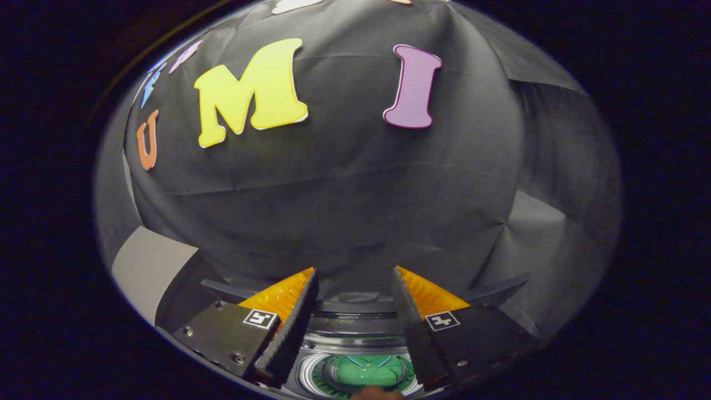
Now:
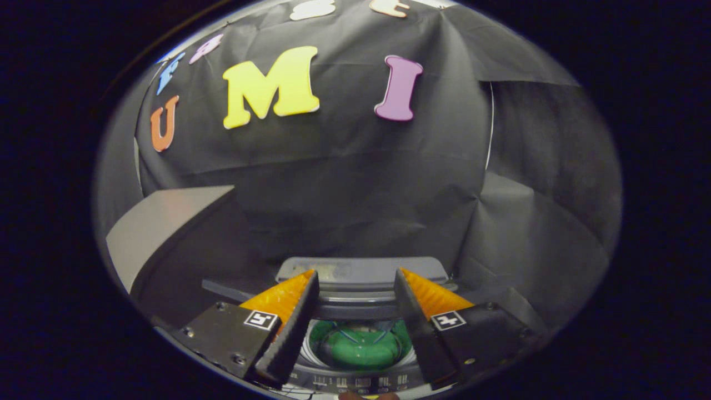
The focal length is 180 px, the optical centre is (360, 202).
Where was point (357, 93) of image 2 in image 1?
[356, 92]
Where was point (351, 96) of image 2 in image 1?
[349, 96]
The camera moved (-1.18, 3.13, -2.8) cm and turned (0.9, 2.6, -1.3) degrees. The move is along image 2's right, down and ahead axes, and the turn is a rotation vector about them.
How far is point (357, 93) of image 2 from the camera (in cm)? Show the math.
Match in image 1: (356, 92)
Lens distortion: too large to triangulate
Depth: about 35.4 cm
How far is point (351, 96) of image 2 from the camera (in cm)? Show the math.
Match in image 1: (349, 96)
Lens distortion: too large to triangulate
Depth: about 35.7 cm
